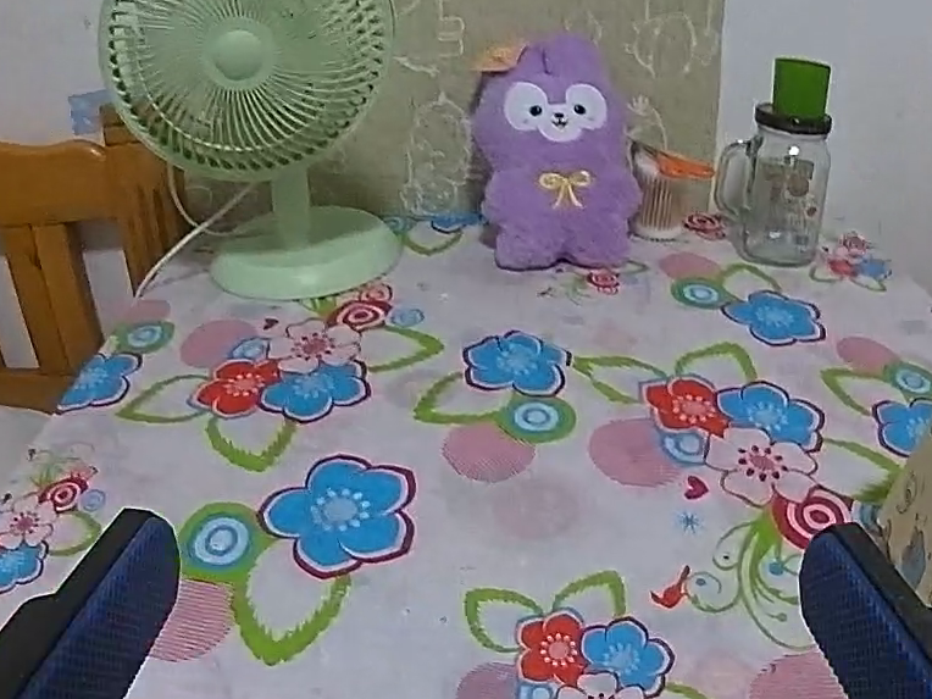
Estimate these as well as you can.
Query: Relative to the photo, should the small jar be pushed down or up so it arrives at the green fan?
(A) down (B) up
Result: B
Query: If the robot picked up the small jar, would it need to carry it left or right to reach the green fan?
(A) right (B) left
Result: B
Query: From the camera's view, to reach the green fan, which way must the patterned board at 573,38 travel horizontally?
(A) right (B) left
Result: B
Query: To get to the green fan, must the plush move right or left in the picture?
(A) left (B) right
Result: A
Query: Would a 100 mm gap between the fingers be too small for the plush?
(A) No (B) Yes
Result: B
